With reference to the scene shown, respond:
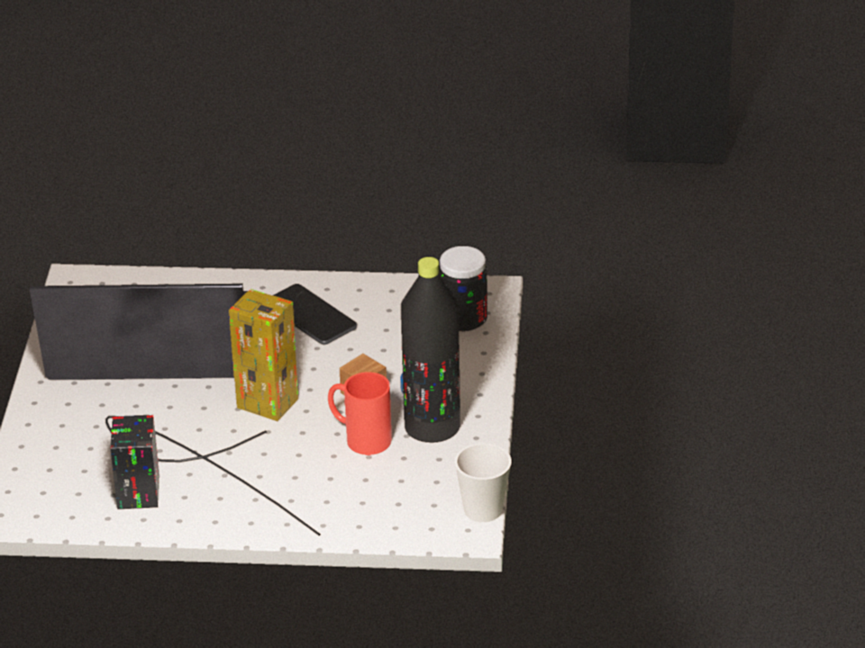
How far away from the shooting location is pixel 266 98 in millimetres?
6655

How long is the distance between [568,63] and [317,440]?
8.847 feet

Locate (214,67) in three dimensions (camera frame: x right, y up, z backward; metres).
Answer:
(-0.538, 0.636, -6.776)

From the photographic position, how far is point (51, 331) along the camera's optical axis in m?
4.291

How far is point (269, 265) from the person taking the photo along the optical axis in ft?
20.012

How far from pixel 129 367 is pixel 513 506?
1287mm

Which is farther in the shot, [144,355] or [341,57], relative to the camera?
[341,57]

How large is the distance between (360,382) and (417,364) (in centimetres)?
11.2

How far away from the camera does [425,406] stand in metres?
4.190

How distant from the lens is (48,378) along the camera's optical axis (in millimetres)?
4374

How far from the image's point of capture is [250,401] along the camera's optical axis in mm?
4285

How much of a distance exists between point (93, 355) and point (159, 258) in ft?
5.933

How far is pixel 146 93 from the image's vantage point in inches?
263.17

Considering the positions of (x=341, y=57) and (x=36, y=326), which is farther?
(x=341, y=57)

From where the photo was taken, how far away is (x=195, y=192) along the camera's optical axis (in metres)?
6.336

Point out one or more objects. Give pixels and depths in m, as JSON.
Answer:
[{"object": "bottle", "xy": [431, 357], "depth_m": 4.133}, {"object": "box", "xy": [135, 462], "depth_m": 4.065}]

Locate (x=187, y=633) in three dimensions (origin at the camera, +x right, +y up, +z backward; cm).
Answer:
(-46.0, -58.2, -515.5)

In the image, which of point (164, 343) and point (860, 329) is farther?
point (860, 329)
